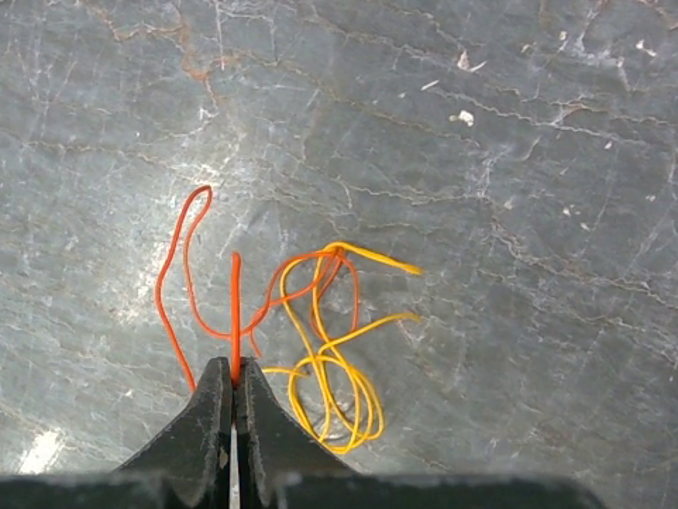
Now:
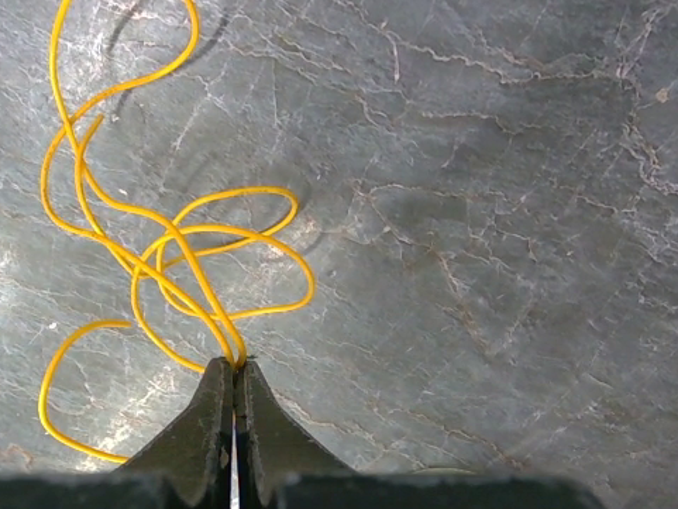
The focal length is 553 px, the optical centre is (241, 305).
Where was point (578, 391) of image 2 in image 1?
[518, 418]
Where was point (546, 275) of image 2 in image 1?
[470, 326]
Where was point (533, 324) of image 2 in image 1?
[471, 365]
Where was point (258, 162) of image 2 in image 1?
[271, 263]
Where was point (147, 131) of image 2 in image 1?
[201, 249]
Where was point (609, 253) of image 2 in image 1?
[508, 307]
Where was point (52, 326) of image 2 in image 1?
[129, 393]
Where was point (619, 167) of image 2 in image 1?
[497, 249]
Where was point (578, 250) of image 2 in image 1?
[487, 306]
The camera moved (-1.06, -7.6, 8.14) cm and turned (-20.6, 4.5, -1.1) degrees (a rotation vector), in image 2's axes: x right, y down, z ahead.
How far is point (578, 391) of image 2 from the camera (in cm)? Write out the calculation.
In image 1: (518, 418)
Lens distortion: small
Corrected for the turn = (518, 418) rotated by (20.6, -4.5, 1.1) degrees = (463, 221)
Parallax in y = 221 - 391 = -170 px
Pixels from centre = 221 - 305 = -84 px
Depth = (focal length · move down - pixels from centre · move ahead) / parallax = (553 · (-7.6) - (-84) · 8.14) / (-170) = (-4202.8 - (-683.76)) / (-170) = -3519.04 / (-170) = 20.7 cm
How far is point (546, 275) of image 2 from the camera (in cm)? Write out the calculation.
In image 1: (470, 326)
Lens distortion: small
Corrected for the turn = (470, 326) rotated by (20.6, -4.5, 1.1) degrees = (432, 127)
Parallax in y = 127 - 275 = -148 px
Pixels from centre = 127 - 305 = -178 px
Depth = (focal length · move down - pixels from centre · move ahead) / parallax = (553 · (-7.6) - (-178) · 8.14) / (-148) = (-4202.8 - (-1448.92)) / (-148) = -2753.88 / (-148) = 18.6 cm
